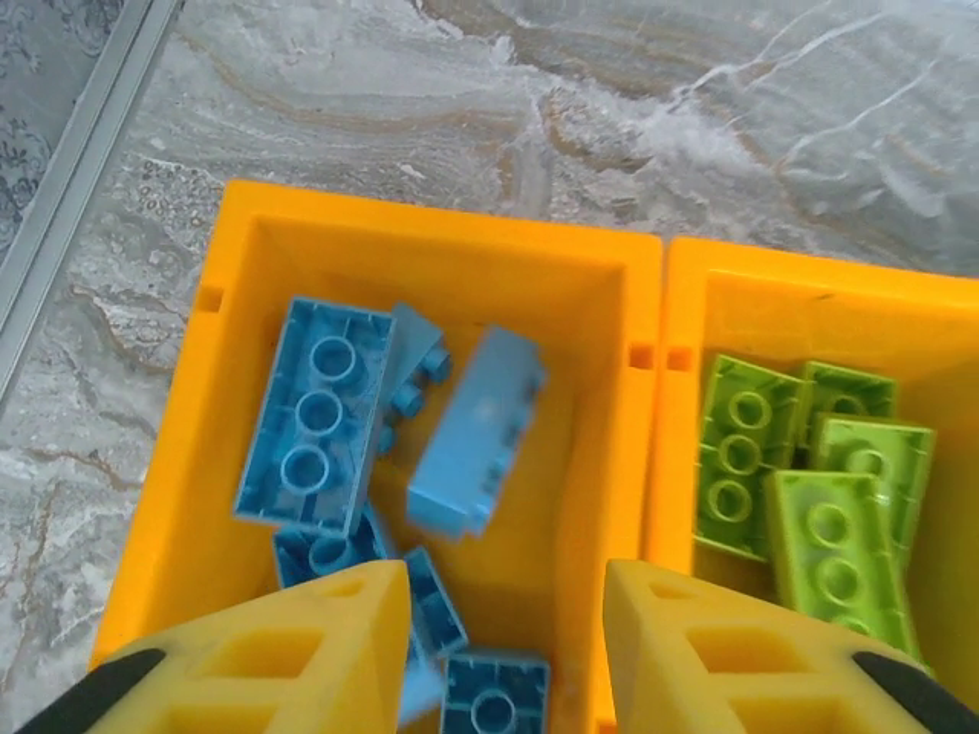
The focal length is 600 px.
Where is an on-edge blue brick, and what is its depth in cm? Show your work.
Location: (439, 618)
Edge pixels: (412, 550), (453, 651)
Size in the image = sqrt((453 - 412)^2 + (651 - 550)^2) = 109 px
Physical size ≈ 3.2 cm
Depth = focal length * physical size / size in the image = 600 * 3.2 / 109 = 17.6 cm
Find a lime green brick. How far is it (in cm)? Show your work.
Location: (834, 561)
Edge pixels: (776, 580), (890, 554)
Size in the image = sqrt((890 - 776)^2 + (580 - 554)^2) = 117 px
Physical size ≈ 3.4 cm
Depth = focal length * physical size / size in the image = 600 * 3.4 / 117 = 17.4 cm
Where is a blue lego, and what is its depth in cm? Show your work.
Location: (470, 454)
Edge pixels: (436, 531), (522, 339)
Size in the image = sqrt((522 - 436)^2 + (531 - 339)^2) = 210 px
Physical size ≈ 6.7 cm
Depth = focal length * physical size / size in the image = 600 * 6.7 / 210 = 19.1 cm
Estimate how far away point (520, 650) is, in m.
0.202
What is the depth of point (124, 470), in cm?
21.9
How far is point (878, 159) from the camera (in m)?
0.260
